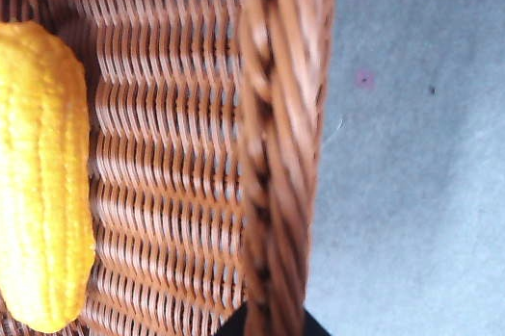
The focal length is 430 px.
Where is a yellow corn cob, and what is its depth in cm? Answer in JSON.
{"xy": [25, 115], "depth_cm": 17.5}
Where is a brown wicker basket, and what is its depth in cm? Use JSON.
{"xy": [205, 86], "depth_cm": 16.6}
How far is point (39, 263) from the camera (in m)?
0.195
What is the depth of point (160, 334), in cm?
20.0
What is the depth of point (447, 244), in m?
0.266
